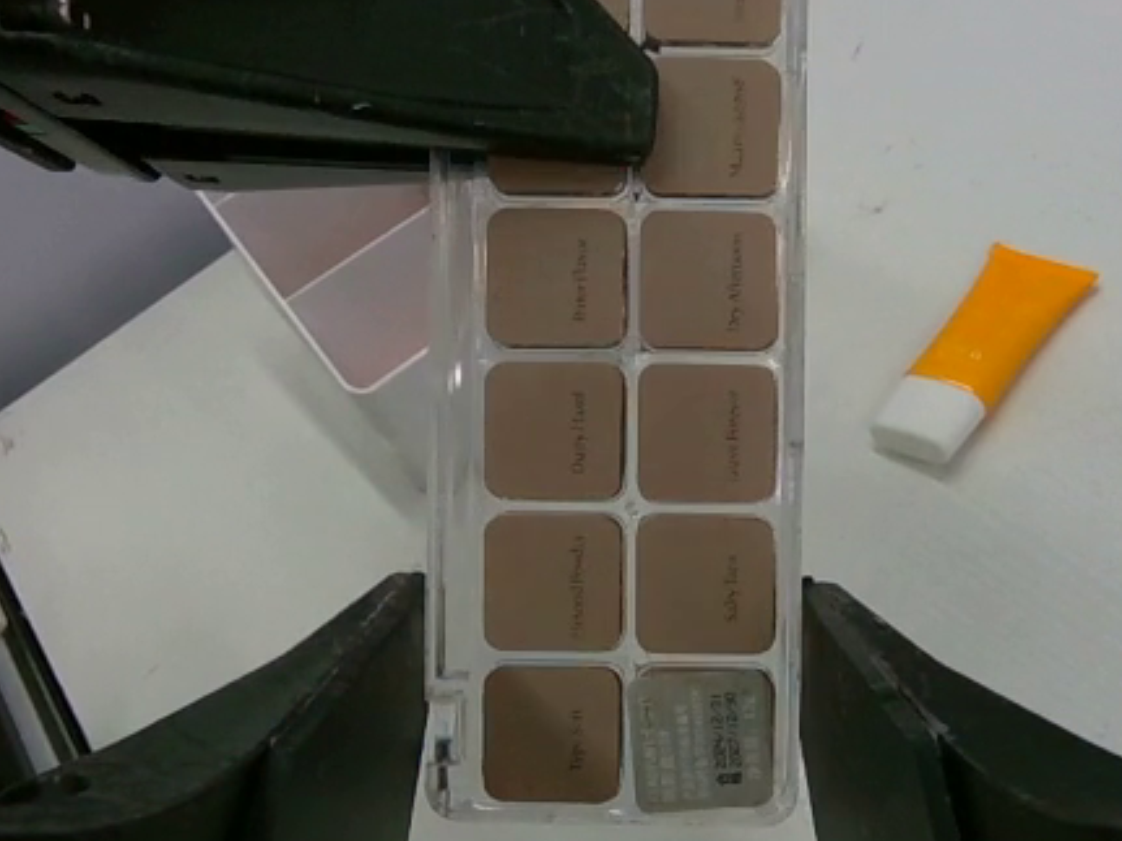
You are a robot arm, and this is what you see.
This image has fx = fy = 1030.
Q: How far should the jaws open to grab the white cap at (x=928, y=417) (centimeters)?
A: 3.3 cm
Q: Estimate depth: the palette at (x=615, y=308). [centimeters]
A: 14.5 cm
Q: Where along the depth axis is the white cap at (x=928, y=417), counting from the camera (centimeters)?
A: 38.2 cm
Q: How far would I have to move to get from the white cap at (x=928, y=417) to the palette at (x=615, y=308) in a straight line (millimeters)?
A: 264 mm
